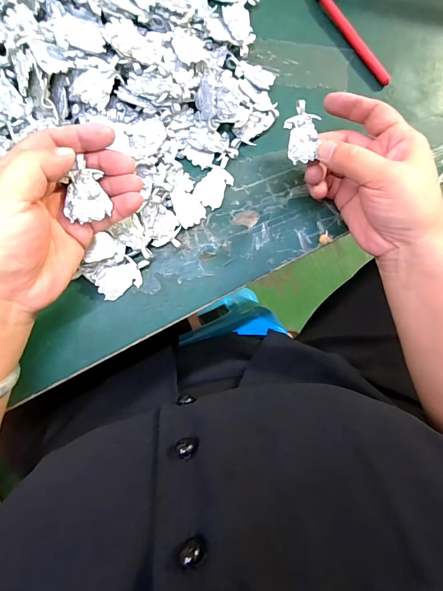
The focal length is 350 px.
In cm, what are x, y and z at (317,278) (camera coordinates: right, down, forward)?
(28.4, -5.4, 102.3)

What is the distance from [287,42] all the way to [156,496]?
1.182 ft

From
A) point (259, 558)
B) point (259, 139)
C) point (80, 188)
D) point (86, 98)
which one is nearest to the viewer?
point (259, 558)

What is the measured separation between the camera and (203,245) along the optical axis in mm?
284

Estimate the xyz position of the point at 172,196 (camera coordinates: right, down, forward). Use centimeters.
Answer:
(-3.9, -8.0, 27.6)

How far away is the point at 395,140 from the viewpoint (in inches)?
9.28

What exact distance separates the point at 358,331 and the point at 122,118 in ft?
1.119

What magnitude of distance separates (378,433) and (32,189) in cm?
22.6

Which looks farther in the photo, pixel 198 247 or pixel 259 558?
pixel 198 247

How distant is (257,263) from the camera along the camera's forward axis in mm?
289

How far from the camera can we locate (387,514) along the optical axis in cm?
15.2

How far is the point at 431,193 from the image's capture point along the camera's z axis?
0.224 meters

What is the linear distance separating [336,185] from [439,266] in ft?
0.325

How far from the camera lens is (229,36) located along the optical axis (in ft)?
0.930

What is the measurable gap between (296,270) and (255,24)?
0.783 meters

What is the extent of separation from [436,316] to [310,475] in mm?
156

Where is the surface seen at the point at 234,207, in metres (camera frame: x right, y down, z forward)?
(0.011, -0.074, 0.288)

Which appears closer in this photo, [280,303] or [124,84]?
[124,84]

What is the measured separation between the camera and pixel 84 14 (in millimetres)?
271

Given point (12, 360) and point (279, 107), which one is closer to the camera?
point (12, 360)

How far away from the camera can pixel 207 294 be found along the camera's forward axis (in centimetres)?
28.4

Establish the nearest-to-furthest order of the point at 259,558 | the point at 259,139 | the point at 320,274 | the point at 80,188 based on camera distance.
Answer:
the point at 259,558 → the point at 80,188 → the point at 259,139 → the point at 320,274

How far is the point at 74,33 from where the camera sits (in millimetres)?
248
